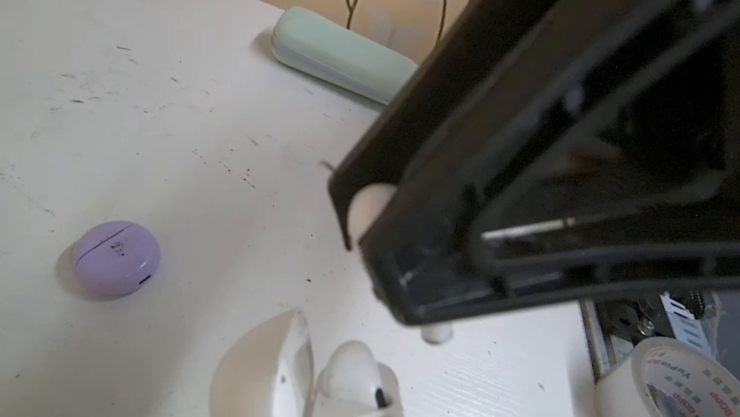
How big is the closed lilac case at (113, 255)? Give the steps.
Physical size ≈ 4.8 cm
Edges: (88, 230), (141, 284)
Size in pixels = √((141 - 88)² + (284 - 230)²) = 76 px
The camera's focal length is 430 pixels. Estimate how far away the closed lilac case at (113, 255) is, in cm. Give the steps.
Depth = focal length × physical size / size in pixels = 430 × 4.8 / 76 = 27.2 cm
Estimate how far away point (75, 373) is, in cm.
24.1
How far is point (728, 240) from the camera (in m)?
0.060
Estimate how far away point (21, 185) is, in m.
0.307
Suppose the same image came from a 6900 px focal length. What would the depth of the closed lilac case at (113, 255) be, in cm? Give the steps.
Depth = focal length × physical size / size in pixels = 6900 × 4.8 / 76 = 435.8 cm
